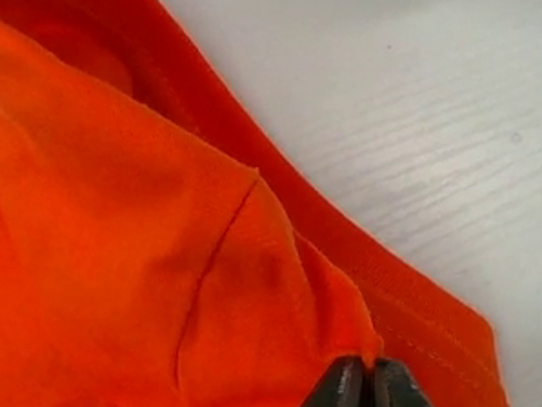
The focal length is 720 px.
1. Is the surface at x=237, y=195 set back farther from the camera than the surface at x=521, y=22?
no
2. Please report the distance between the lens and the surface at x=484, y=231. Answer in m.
0.227 metres
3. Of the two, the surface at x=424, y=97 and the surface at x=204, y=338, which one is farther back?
the surface at x=424, y=97
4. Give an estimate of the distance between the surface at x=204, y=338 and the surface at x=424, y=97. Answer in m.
0.106 metres
